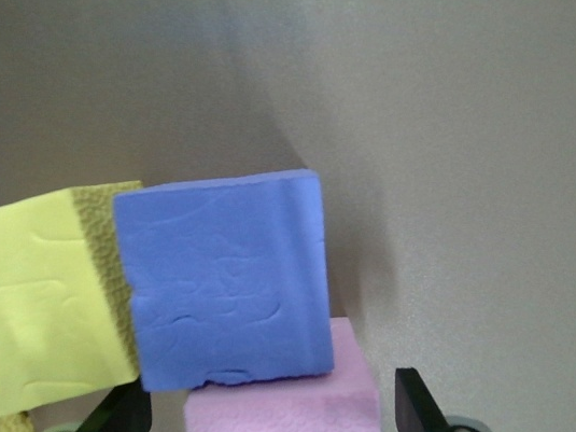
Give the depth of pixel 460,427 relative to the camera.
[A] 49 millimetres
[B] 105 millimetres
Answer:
B
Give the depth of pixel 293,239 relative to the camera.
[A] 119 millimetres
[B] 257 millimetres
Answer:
A
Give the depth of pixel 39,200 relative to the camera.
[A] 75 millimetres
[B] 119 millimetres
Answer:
B
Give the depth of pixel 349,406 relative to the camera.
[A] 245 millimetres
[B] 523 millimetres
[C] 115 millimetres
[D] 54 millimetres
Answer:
C
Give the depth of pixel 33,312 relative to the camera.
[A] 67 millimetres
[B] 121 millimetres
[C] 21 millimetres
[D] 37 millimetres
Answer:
B
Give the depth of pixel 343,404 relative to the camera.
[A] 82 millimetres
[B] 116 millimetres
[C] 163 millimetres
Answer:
B
